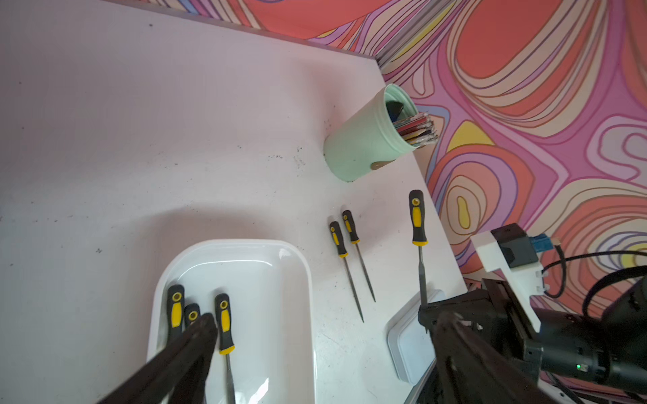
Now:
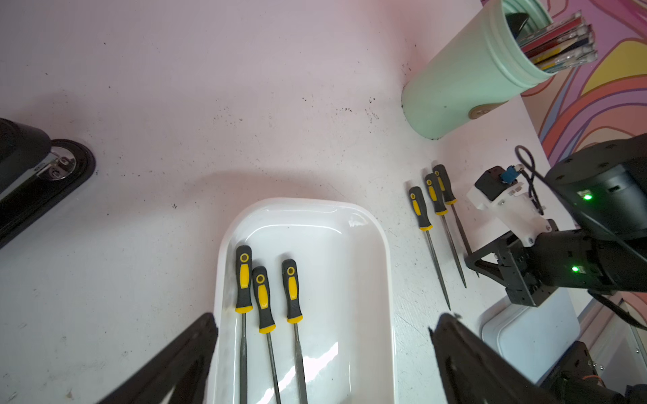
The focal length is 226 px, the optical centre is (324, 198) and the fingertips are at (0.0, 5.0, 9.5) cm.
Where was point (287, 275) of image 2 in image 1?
[220, 309]
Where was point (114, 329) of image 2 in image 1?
out of view
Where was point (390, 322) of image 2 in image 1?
[311, 341]
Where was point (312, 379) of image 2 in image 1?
out of view
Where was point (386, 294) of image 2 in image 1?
[309, 315]
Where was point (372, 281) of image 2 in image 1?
[298, 305]
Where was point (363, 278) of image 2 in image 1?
[290, 304]
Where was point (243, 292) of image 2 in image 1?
[174, 331]
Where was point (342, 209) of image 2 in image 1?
[272, 246]
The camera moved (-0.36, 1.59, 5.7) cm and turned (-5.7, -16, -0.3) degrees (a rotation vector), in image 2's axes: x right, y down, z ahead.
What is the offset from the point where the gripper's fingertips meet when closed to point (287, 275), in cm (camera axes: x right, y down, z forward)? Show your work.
Same point in image 1: (220, 309)
Lens distortion: small
Corrected for the turn = (220, 309) rotated by (5.7, 16, 0.3) degrees = (292, 274)
Parallax in x = 292 - 287 = 5 px, too small to triangulate
Depth by eye ≈ 24.4 cm
Right of the camera ≈ -4.0 cm
Down from the camera ≈ 7.8 cm
From the fingertips = (right, down, depth) - fingertips = (-4.0, 7.8, 24.4) - (0.0, 5.0, 9.5) = (-4.0, 2.8, 14.9) cm
Is that point where the fingertips would close? no
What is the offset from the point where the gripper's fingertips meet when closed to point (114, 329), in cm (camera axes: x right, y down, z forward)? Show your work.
Same point in image 1: out of view, so can't triangulate
Depth by eye ≈ 19.9 cm
Right of the camera ≈ -18.6 cm
Down from the camera ≈ 10.8 cm
From the fingertips = (right, down, depth) - fingertips = (-18.6, 10.8, 19.9) - (0.0, 5.0, 9.5) = (-18.6, 5.8, 10.4) cm
Is that point where the fingertips would close? no
